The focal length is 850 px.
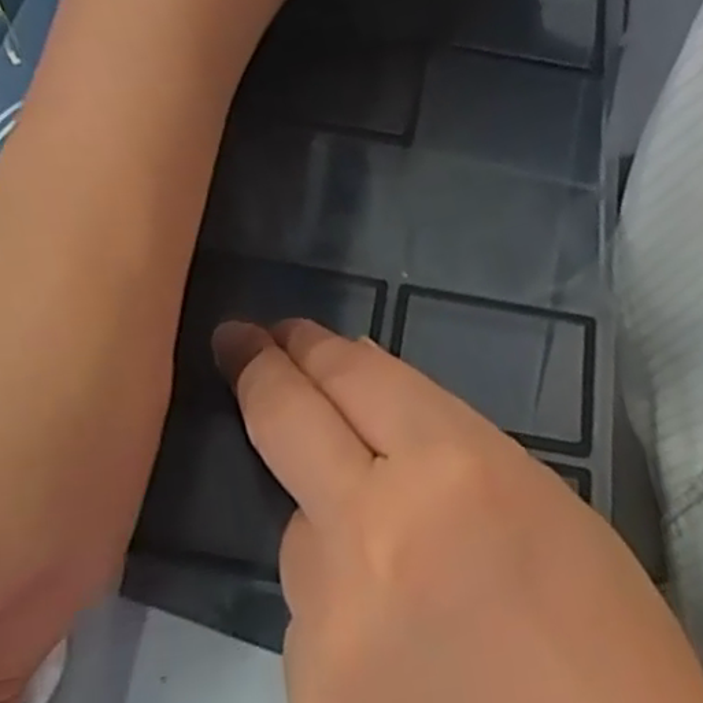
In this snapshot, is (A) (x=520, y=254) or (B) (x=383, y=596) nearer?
(B) (x=383, y=596)

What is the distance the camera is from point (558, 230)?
26.9 cm

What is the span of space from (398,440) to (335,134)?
0.425 feet

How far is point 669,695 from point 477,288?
12.2 centimetres

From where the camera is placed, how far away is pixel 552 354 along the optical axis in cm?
26.1

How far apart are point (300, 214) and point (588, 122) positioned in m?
0.106

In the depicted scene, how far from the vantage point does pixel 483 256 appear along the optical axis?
265 millimetres

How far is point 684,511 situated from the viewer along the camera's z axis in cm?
28.6

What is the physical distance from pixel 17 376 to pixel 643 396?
21.4cm

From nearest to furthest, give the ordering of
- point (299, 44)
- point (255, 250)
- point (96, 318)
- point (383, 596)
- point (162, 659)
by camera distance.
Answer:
point (383, 596) < point (96, 318) < point (162, 659) < point (255, 250) < point (299, 44)

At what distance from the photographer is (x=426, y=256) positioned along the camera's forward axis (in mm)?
265

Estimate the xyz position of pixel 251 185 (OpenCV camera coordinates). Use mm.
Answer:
(-32, -53, 265)

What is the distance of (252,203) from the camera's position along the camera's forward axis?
264 mm

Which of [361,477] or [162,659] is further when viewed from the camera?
[162,659]

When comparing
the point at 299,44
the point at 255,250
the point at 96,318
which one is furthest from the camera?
the point at 299,44

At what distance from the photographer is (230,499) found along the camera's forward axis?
234 mm

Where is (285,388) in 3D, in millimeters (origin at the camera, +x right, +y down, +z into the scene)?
(-15, 8, 203)

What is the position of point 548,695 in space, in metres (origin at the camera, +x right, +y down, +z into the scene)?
(0.037, 0.063, 0.169)

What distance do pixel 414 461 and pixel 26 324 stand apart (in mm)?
88

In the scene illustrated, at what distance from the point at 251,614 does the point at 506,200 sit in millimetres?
146

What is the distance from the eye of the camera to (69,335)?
0.618 ft

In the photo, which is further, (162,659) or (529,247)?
(529,247)

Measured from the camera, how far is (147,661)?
0.226 meters
